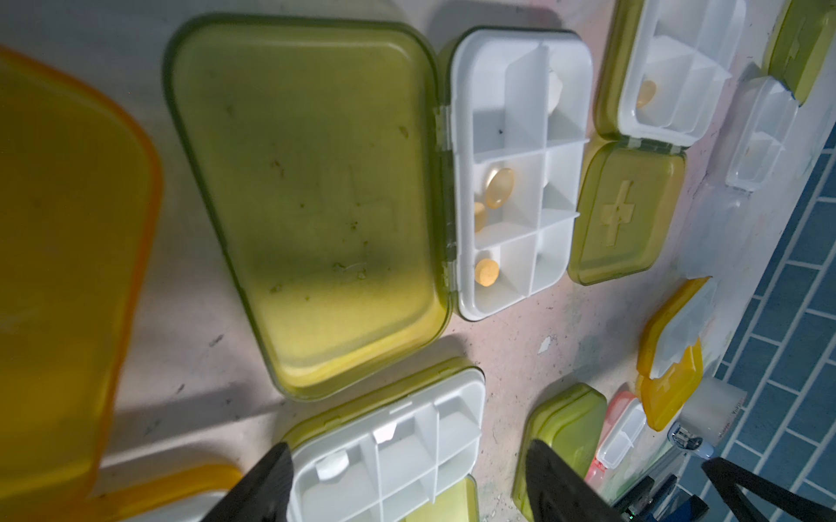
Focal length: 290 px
How much more must the gripper move forward for its fingers to be level with the white tray at (509, 66) in cm? Roughly is fine. 5 cm
Please give the horizontal and the vertical move that line up the jaws with the white tray at (509, 66). I need it in cm. Roughly is fine. 3 cm to the right; 10 cm up
